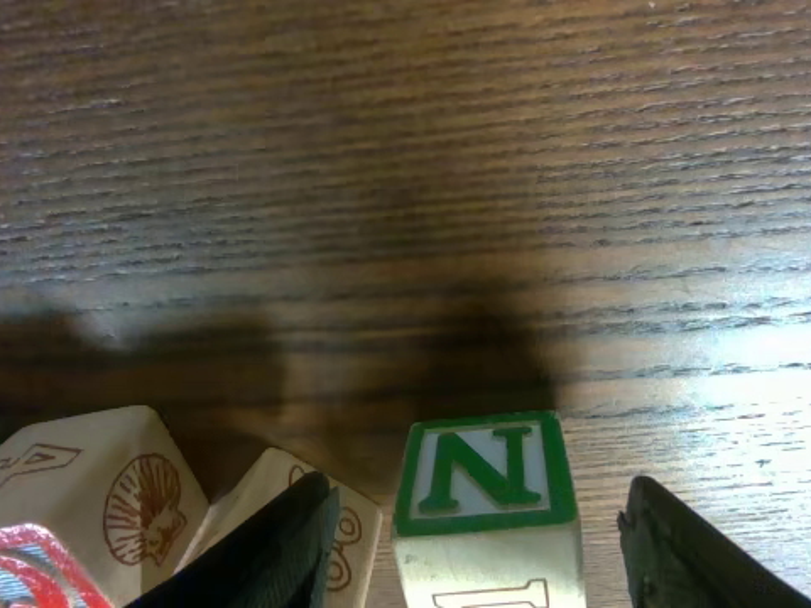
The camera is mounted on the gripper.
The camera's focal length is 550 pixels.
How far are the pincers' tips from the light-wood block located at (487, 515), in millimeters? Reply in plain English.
From the fingertips, the distance to the light-wood block located at (487, 515) comes to 12 mm.
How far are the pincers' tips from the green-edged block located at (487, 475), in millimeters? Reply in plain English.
From the fingertips, the distance to the green-edged block located at (487, 475) comes to 7 mm.
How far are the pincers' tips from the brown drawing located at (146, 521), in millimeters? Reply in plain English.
From the fingertips, the distance to the brown drawing located at (146, 521) comes to 61 mm.
